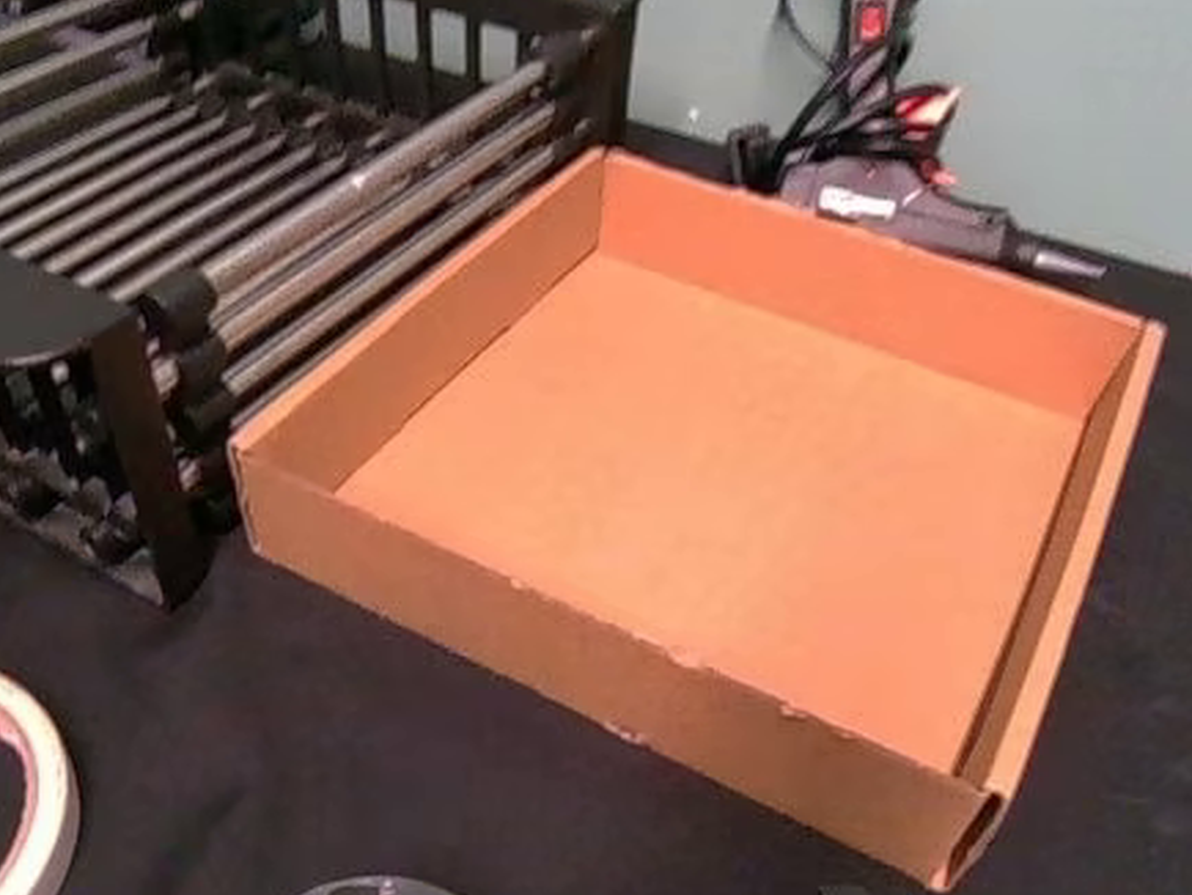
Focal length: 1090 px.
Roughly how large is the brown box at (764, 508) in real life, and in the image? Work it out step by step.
True size: about 20.1 cm
Opposite edges: (331, 358), (1073, 616)
Apparent size = sqrt((1073 - 331)^2 + (616 - 358)^2) = 786 px
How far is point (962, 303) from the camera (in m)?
0.356
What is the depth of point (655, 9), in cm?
46.4
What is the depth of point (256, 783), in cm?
25.3
